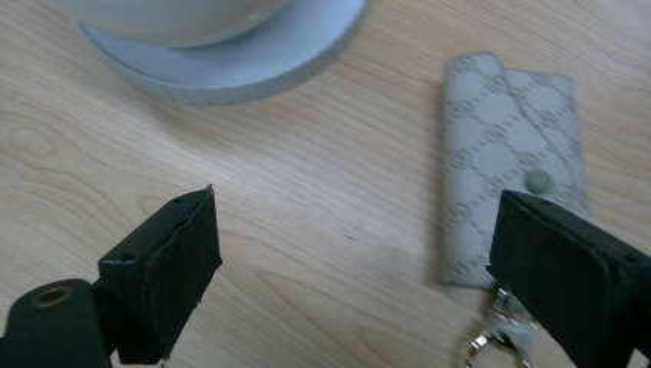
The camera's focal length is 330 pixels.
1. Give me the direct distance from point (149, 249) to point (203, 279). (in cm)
Roughly 2.5 centimetres.
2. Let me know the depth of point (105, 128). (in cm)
Close to 16.8 centimetres.
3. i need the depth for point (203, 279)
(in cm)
8.5 centimetres, roughly.
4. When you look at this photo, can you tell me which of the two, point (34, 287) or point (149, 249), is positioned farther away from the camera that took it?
Looks like point (34, 287).
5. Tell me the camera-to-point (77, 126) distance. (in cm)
Looks like 16.8 centimetres.
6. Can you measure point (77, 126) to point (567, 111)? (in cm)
23.9 centimetres or so.
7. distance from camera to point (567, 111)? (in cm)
Its depth is about 15.5 centimetres.
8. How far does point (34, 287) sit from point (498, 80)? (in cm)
Just about 22.6 centimetres.
